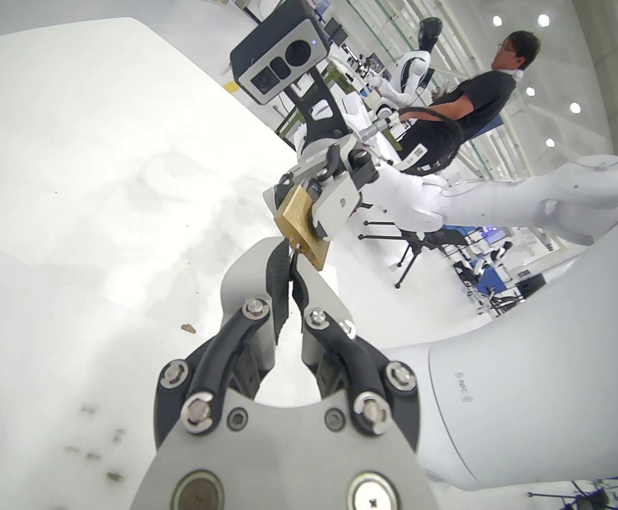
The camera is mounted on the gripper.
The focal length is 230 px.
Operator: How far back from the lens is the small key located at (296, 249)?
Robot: 13.1 centimeters
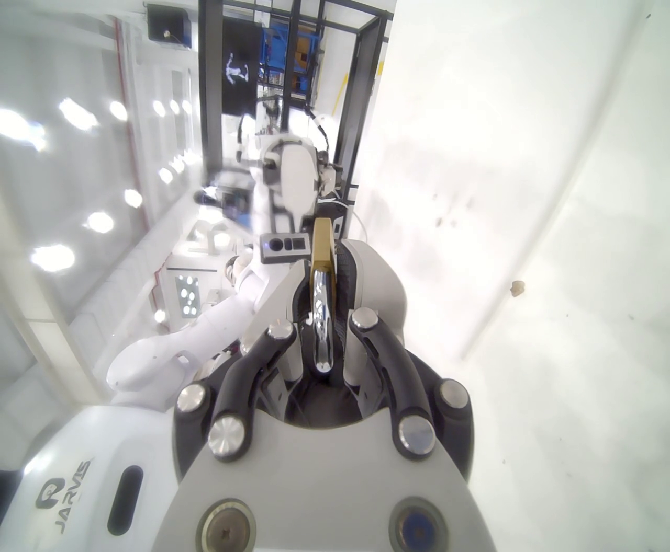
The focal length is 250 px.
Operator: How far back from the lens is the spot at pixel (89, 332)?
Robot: 364.1 centimeters
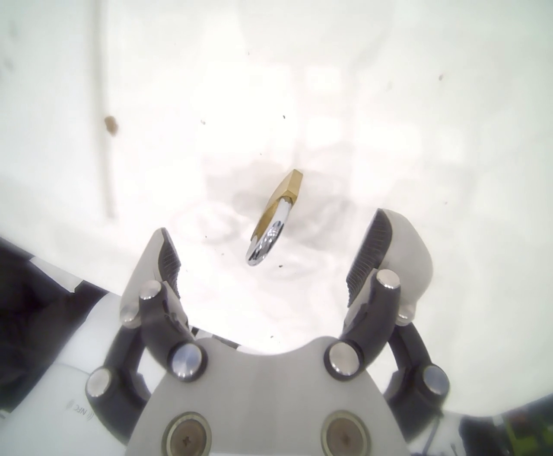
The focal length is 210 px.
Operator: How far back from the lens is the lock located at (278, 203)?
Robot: 11.0 centimeters
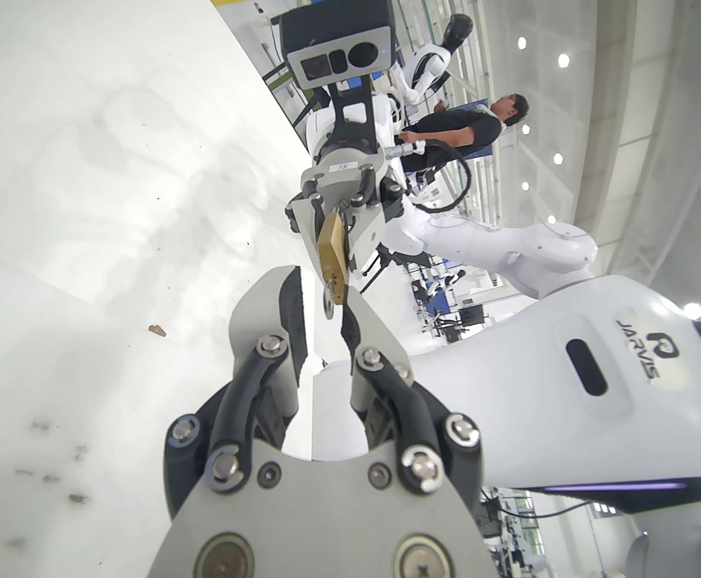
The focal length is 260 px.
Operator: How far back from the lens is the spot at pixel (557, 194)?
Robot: 453.1 centimeters
